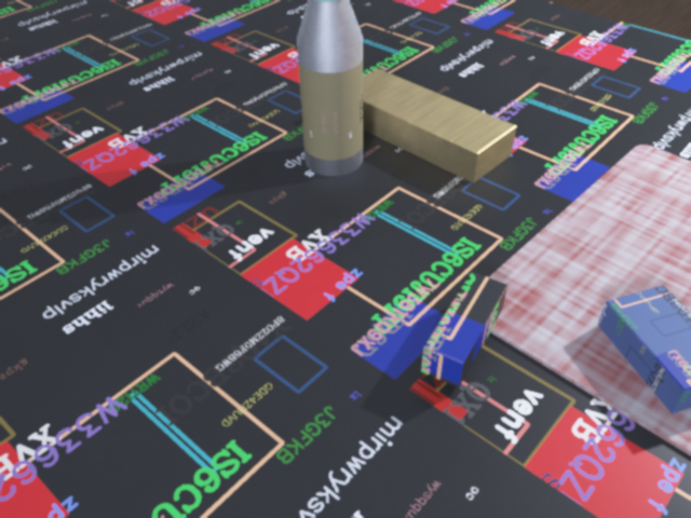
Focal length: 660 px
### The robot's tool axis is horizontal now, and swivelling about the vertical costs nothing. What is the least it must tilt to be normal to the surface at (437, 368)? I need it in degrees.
0 degrees

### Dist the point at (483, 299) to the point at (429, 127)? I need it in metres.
0.18 meters

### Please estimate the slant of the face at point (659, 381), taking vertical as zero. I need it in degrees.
0 degrees

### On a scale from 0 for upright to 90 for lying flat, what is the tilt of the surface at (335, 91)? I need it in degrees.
0 degrees

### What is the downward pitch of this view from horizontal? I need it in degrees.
43 degrees

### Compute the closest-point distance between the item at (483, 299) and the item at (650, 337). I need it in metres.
0.06 meters

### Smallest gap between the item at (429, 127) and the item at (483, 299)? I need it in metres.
0.12 meters

